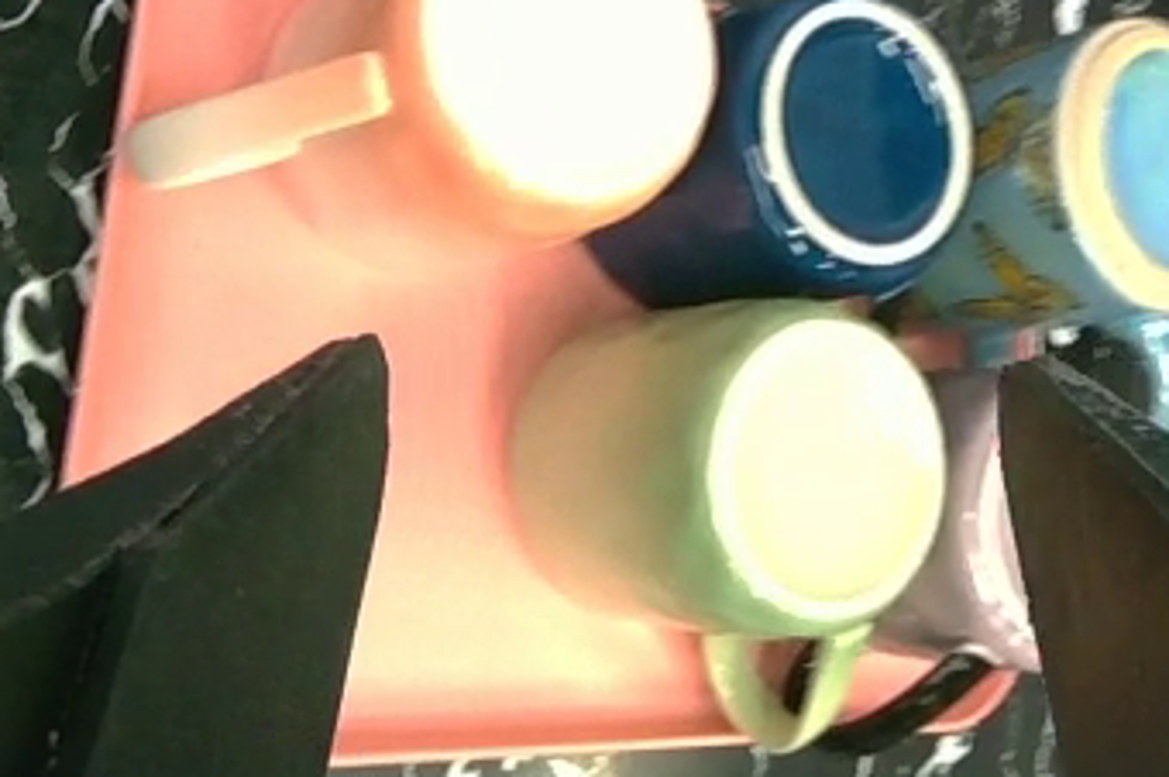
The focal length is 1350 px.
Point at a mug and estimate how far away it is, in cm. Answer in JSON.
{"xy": [727, 469], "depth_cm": 30.4}
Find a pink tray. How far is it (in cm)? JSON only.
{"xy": [476, 661], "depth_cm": 35.4}
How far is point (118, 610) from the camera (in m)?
0.080
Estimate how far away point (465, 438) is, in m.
0.362
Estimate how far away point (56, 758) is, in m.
0.073
